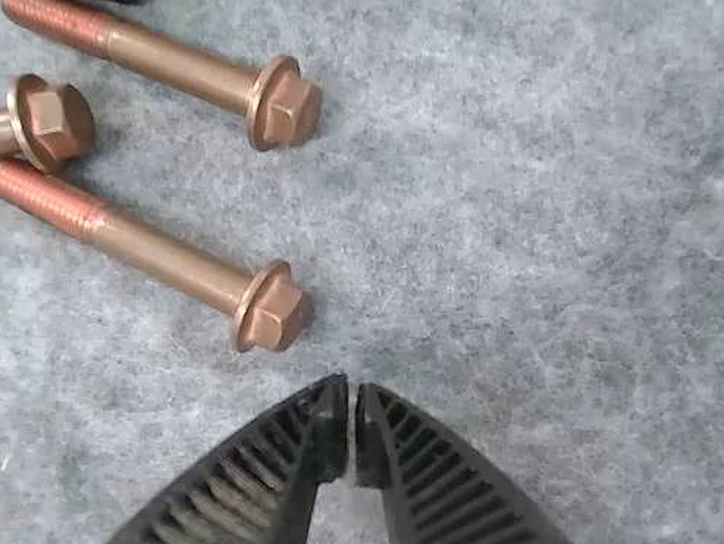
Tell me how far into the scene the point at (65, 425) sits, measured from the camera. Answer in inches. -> That's 5.7 in.
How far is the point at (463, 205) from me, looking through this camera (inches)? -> It's about 5.8 in away.
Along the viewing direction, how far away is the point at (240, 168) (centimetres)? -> I'd estimate 15.3 cm.
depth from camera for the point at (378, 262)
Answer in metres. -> It's about 0.147 m away.
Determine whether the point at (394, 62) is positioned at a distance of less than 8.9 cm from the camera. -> nope
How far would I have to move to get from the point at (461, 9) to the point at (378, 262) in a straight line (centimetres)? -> My estimate is 6.3 cm.
